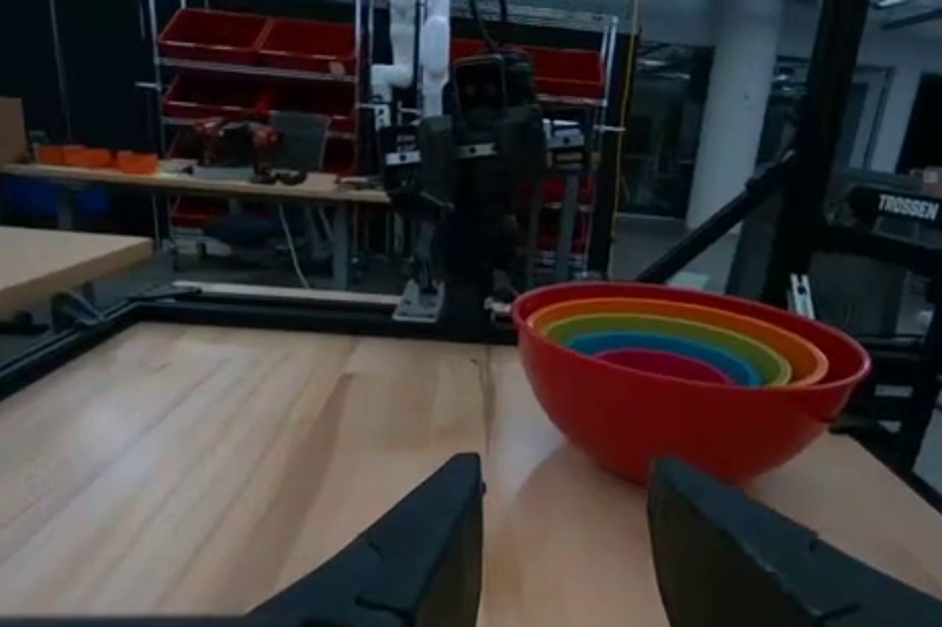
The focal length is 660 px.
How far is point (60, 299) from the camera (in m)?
0.69
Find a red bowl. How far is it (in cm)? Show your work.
Location: (634, 417)
Edges: (530, 382), (857, 382)
Span in the image = 857 - 530 = 327 px
Actual span ~ 20.6 cm
Distance = focal length * actual span / span in the image = 660 * 20.6 / 327 = 41.6 cm
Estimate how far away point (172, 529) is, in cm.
39.1
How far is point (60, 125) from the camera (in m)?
3.38
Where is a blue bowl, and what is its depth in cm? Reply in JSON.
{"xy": [607, 340], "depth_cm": 58.0}
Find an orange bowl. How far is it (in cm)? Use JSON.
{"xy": [804, 356], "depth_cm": 49.3}
